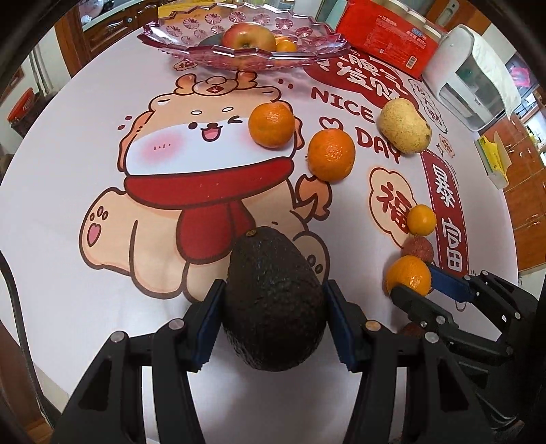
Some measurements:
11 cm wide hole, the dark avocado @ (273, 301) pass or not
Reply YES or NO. YES.
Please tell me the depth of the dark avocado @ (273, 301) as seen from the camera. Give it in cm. 8.8 cm.
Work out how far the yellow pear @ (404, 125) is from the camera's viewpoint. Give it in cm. 17.9 cm.
